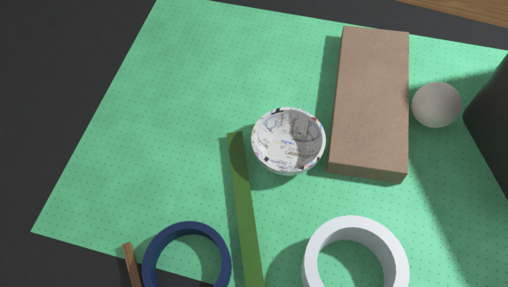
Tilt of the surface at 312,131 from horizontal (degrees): 67
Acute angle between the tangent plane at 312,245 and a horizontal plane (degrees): 0
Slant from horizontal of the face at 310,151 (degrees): 49
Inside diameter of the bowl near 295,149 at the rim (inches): 3
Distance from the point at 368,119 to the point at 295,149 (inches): 4
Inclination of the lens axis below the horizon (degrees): 61
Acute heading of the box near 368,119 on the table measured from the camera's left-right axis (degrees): 79
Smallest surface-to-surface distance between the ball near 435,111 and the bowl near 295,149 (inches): 5
